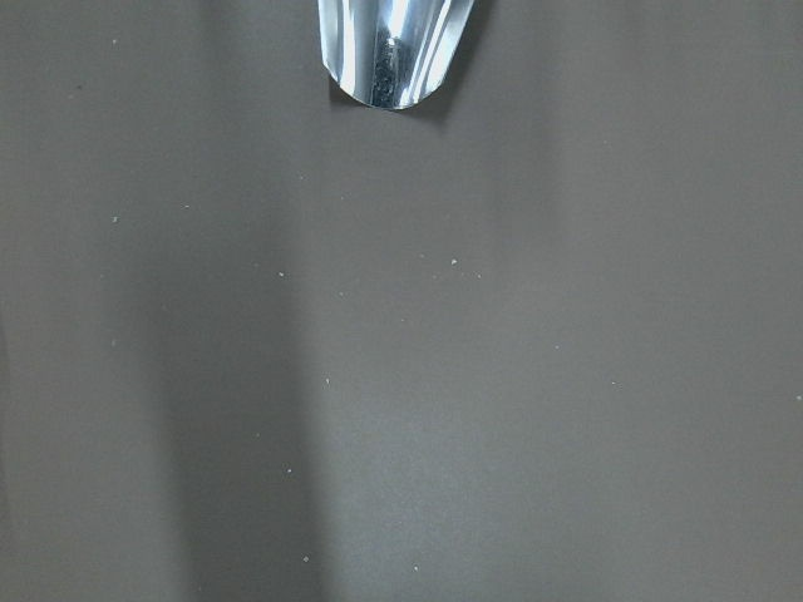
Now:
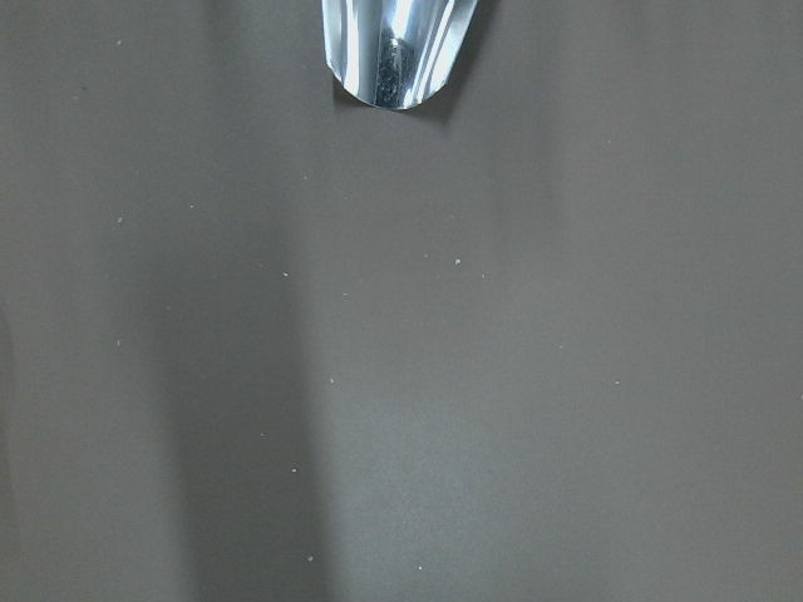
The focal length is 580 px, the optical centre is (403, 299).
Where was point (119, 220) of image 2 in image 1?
[115, 219]
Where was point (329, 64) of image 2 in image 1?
[325, 64]
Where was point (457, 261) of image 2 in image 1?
[453, 261]
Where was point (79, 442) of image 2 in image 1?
[74, 441]
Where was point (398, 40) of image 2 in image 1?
[394, 40]
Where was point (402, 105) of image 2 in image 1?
[398, 105]
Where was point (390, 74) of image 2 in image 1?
[387, 74]
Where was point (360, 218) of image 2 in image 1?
[356, 218]
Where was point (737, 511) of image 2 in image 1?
[732, 511]
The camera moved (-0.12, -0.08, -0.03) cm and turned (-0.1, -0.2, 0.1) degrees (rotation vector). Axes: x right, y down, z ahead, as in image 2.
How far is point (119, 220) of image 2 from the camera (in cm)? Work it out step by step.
Same point in image 1: (115, 219)
Lens distortion: small
Corrected for the turn = (115, 219) rotated by (0.1, 0.2, -0.1) degrees = (117, 219)
Parallax in x = 117 - 119 = -2 px, too small to triangulate
Depth by eye ≈ 34.4 cm
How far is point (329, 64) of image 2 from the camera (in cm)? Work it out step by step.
Same point in image 1: (325, 64)
Lens distortion: small
Corrected for the turn = (325, 64) rotated by (0.1, 0.2, -0.1) degrees = (327, 63)
Parallax in x = 327 - 329 = -2 px, too small to triangulate
Depth by eye ≈ 32.6 cm
